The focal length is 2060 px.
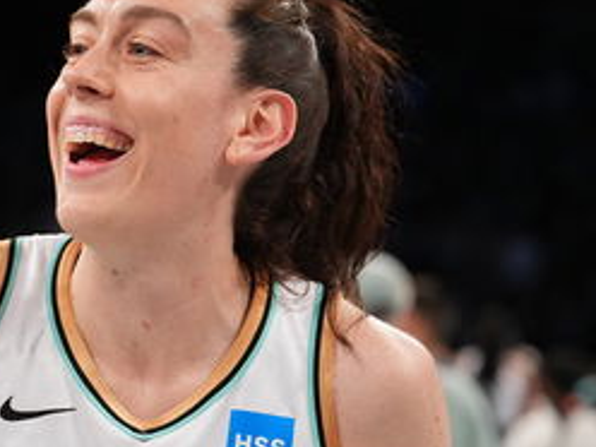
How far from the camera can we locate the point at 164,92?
2.37 meters

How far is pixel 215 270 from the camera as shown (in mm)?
2505

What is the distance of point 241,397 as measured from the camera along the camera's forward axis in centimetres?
238

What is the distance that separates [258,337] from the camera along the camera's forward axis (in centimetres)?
245

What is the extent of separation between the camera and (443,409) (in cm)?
251

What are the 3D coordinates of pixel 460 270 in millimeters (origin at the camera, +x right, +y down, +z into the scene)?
(1450, 421, 18608)

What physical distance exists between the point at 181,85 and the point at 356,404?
0.42 m

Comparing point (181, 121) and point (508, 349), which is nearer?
point (181, 121)

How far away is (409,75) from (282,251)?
0.44m

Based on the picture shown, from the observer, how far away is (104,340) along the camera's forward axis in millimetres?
2441

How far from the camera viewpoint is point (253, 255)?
2.63 m

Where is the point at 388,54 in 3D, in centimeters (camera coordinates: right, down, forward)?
(12, -23, 277)

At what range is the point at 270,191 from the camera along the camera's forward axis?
8.66 ft

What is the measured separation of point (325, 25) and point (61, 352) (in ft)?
1.93

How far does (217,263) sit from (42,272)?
216 mm

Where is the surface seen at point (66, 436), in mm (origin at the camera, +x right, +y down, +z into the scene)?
(-263, 241, 2321)

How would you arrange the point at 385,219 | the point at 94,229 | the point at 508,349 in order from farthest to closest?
the point at 508,349
the point at 385,219
the point at 94,229

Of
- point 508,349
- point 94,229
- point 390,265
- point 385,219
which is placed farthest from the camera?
point 508,349

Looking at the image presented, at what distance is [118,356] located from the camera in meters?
2.43

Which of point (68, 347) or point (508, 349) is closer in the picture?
point (68, 347)

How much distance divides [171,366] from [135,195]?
0.23 meters

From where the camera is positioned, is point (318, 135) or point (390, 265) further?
point (390, 265)

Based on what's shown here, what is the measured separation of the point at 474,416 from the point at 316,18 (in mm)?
3397
